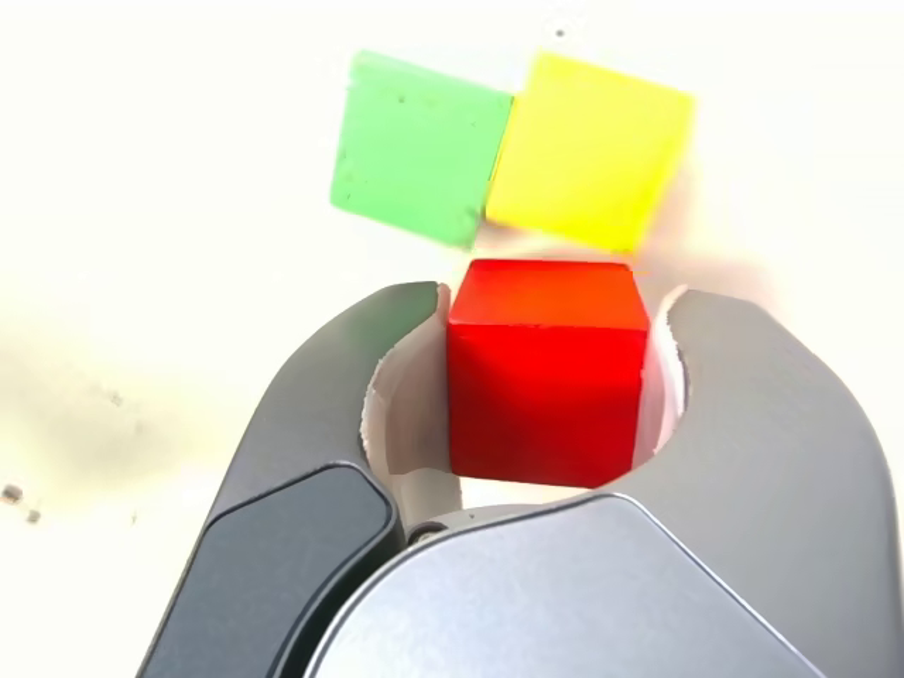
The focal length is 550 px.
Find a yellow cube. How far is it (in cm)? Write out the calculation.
Pixel: (595, 140)
Opposite edges: (567, 238), (614, 72)
Apparent span = sqrt((614 - 567)^2 + (238 - 72)^2) = 173 px
True span: about 3.9 cm
Depth = focal length * true span / apparent span = 550 * 3.9 / 173 = 12.4 cm
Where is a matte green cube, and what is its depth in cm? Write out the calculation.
Pixel: (421, 130)
Opposite edges: (393, 225), (435, 73)
Apparent span = sqrt((435 - 393)^2 + (225 - 73)^2) = 158 px
True span: about 3.9 cm
Depth = focal length * true span / apparent span = 550 * 3.9 / 158 = 13.6 cm
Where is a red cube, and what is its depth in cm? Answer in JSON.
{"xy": [547, 410], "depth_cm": 10.7}
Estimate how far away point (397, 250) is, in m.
0.193
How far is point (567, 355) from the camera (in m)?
0.103
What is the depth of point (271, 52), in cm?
17.0
